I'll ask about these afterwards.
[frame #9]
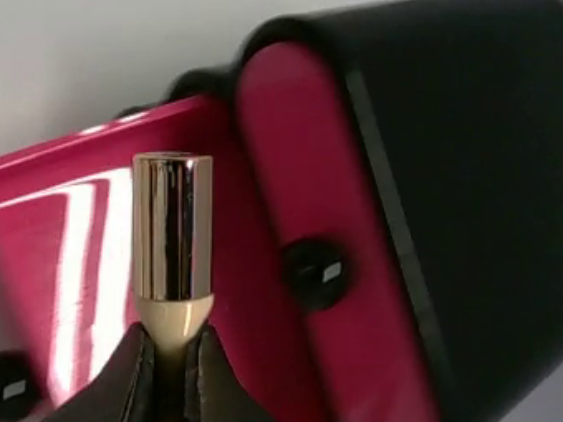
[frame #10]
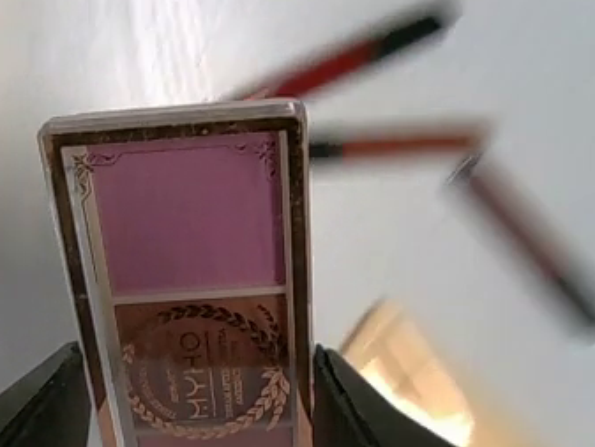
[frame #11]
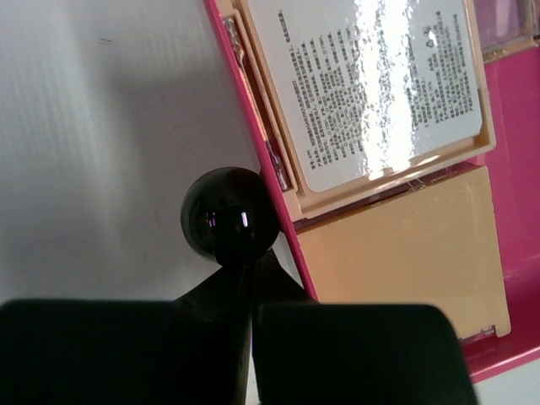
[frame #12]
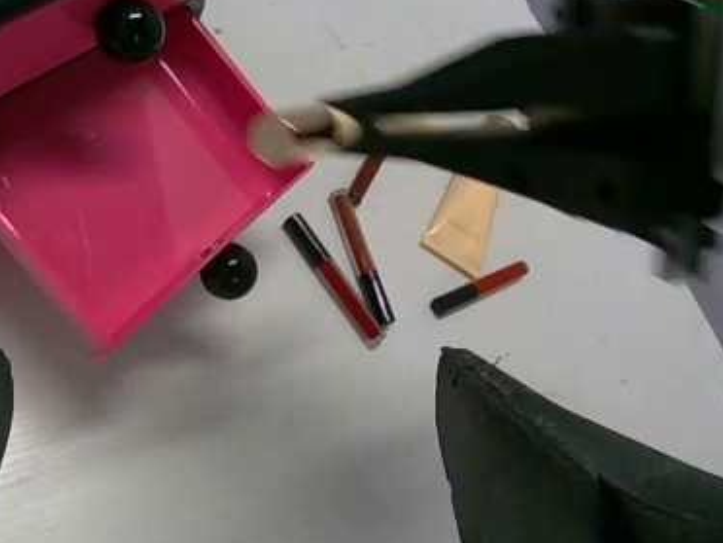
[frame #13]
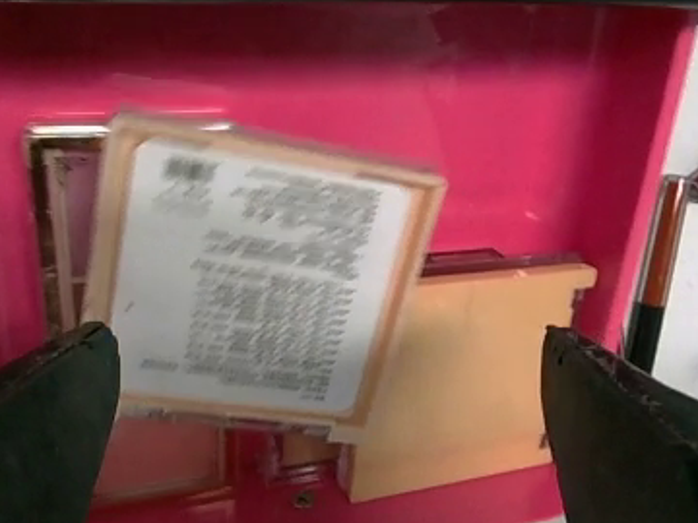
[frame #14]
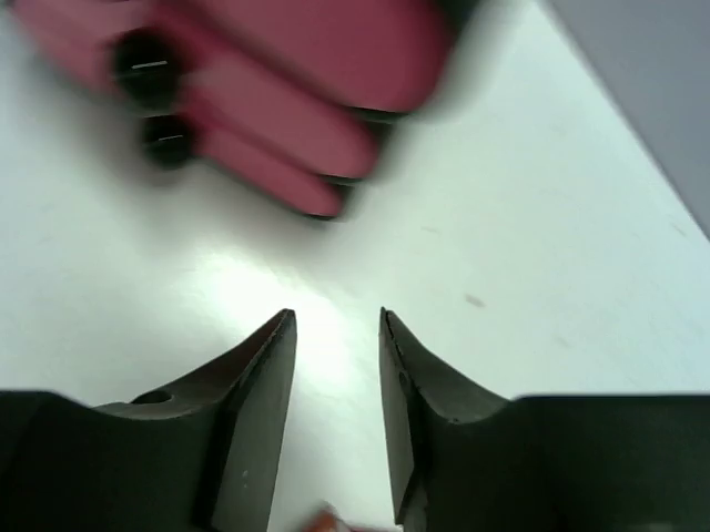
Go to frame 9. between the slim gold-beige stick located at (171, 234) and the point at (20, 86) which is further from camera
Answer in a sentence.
Of the slim gold-beige stick located at (171, 234) and the point at (20, 86), the one farther from the camera is the point at (20, 86).
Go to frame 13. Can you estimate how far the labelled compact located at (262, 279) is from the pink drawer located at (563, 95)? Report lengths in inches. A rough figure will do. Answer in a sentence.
distance from the pink drawer located at (563, 95) to the labelled compact located at (262, 279) is roughly 4 in
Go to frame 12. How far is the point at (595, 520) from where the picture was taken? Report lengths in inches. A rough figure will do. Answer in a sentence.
Seen from the camera, the point at (595, 520) lies at a depth of 3 in.
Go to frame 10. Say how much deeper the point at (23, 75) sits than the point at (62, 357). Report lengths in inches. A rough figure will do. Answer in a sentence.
The camera's distance to the point at (23, 75) is greater than its distance to the point at (62, 357) by 4 in.
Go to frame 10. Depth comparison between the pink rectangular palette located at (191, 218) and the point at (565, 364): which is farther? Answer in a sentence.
Of the pink rectangular palette located at (191, 218) and the point at (565, 364), the more remote from the camera is the point at (565, 364).
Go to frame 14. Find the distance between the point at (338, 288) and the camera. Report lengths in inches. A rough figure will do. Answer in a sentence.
In camera coordinates, the point at (338, 288) has a depth of 10 in.
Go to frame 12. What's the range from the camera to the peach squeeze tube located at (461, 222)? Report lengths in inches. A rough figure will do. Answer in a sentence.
The peach squeeze tube located at (461, 222) sits 24 in from the camera.
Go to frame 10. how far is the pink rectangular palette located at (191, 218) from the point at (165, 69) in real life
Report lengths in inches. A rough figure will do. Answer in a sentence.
In the real scene, the point at (165, 69) and the pink rectangular palette located at (191, 218) are separated by 5 in, point to point.
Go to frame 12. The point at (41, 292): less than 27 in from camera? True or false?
True
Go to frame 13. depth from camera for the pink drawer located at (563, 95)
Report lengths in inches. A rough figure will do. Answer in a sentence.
In camera coordinates, the pink drawer located at (563, 95) has a depth of 8 in.
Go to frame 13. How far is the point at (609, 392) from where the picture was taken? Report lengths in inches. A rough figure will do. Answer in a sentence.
The distance between the lens and the point at (609, 392) is 4 in.
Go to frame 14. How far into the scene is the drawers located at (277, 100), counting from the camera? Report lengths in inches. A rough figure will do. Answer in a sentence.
Along the camera's viewing axis, the drawers located at (277, 100) is 7 in out.
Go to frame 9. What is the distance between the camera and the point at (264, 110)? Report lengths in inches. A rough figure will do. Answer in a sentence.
From where the picture was taken, the point at (264, 110) is about 11 in away.
